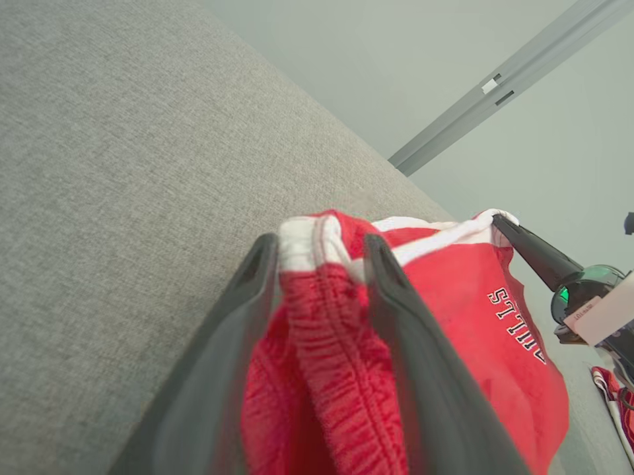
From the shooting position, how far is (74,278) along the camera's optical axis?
0.340ft

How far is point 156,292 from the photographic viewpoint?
118 millimetres

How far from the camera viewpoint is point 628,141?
0.632 metres

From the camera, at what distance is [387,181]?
0.316 meters

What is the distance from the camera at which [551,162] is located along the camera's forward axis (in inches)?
26.78

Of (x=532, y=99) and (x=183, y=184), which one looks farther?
(x=532, y=99)

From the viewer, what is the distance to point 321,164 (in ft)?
0.787

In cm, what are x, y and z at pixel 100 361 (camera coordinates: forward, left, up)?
(9.8, 6.7, -3.9)

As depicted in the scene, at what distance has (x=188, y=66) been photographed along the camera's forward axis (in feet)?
0.657

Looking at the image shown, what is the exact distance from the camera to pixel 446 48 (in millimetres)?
537

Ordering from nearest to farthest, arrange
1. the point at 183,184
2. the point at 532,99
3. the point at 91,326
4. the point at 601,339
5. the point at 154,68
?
the point at 91,326 → the point at 183,184 → the point at 154,68 → the point at 601,339 → the point at 532,99

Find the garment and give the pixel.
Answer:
(482, 316)

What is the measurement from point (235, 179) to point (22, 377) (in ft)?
0.390

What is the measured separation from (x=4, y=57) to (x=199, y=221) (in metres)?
0.108

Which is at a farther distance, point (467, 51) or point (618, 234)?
point (618, 234)

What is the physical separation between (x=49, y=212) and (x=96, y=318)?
0.042 meters

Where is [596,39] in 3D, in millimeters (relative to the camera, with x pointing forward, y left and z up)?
(511, -467, 332)

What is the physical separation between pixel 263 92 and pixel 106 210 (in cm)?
16.7
